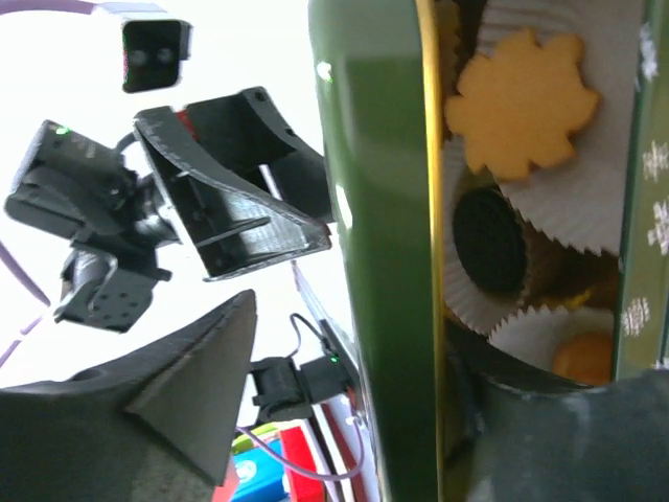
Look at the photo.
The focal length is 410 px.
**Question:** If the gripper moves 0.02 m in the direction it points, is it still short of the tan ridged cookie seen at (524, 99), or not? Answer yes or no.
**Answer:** yes

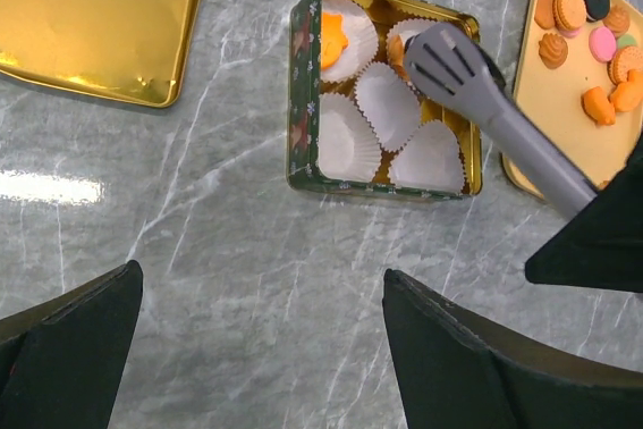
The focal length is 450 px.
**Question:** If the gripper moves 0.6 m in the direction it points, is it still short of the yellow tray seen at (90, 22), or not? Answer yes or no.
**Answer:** no

